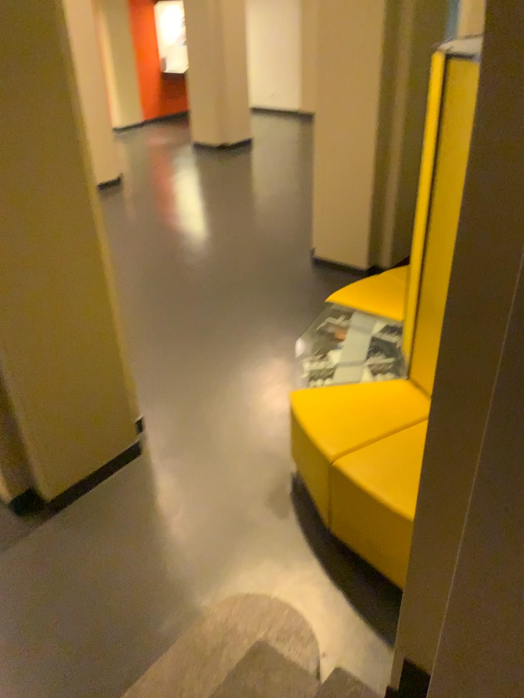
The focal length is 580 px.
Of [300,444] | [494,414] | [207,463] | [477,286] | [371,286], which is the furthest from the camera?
[371,286]

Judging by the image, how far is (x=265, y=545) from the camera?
266 centimetres

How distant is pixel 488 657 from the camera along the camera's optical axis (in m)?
1.06

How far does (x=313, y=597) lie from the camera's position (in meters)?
2.41

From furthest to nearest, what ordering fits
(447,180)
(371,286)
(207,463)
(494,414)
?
(371,286)
(207,463)
(447,180)
(494,414)

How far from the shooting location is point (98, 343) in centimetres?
275

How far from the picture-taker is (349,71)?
13.9ft

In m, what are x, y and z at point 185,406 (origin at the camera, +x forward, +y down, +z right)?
(3.60, 0.40, -0.46)

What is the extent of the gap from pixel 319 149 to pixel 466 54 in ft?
8.39

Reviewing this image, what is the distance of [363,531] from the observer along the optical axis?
2316 millimetres

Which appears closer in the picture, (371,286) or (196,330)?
(371,286)

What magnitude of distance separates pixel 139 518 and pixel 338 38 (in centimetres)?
350

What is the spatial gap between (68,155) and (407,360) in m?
1.72

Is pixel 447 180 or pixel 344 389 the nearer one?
pixel 447 180

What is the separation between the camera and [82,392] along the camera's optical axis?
2754 mm

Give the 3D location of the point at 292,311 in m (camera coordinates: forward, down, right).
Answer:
(4.62, -0.24, 0.25)

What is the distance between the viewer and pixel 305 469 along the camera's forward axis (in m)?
2.67

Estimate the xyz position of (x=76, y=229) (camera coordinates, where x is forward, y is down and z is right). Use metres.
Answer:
(2.50, -0.48, -0.79)

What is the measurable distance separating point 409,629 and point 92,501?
196 centimetres

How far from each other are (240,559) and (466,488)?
5.77ft

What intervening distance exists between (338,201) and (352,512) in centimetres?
303

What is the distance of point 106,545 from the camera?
8.82 feet

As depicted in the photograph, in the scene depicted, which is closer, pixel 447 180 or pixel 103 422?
pixel 447 180
